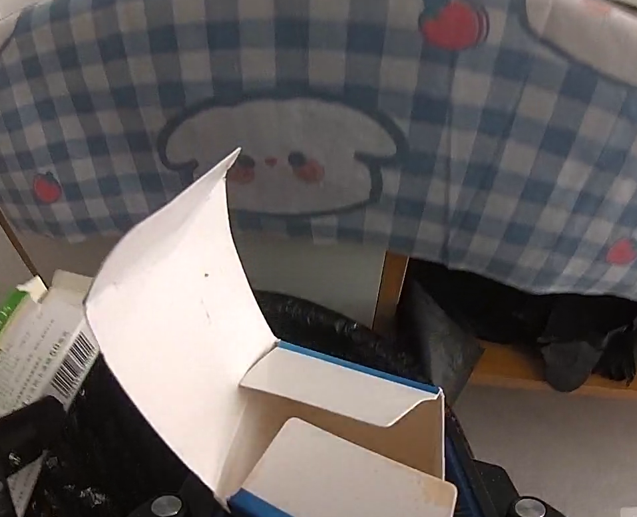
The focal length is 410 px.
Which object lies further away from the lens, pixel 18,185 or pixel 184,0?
pixel 18,185
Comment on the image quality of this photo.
The photo is slightly soft and grainy, with dull indoor lighting and very dark areas around the black plastic.
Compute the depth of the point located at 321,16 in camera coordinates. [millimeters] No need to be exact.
145
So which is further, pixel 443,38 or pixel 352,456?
pixel 443,38
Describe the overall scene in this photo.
An open, empty-looking white box with blue edges is in the foreground, above what looks like a bin lined with a black plastic bag. Behind it hangs a blue and white checked cloth with strawberries and a white cartoon animal face. Another carton with a barcode is at the left, and some dark items rest on a wooden surface at the right.
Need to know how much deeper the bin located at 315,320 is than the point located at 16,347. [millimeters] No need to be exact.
116
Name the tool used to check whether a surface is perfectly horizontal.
A spirit level
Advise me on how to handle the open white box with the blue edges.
Grip it lightly by its sides, since thin cardboard crushes and its flaps bend easily.
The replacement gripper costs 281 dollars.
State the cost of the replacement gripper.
281 dollars
